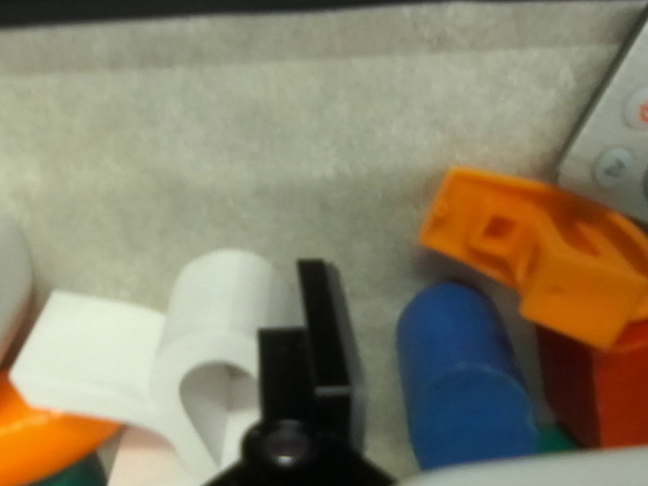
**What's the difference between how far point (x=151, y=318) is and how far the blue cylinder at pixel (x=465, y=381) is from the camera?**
Roughly 3.1 cm farther from the camera.

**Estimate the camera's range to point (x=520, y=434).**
Looks like 19.8 cm.

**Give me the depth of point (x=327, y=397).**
I'd say 11.4 cm.

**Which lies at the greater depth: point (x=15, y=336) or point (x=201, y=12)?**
Point (x=15, y=336), by depth.

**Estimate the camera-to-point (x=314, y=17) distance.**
19.0 cm or so.

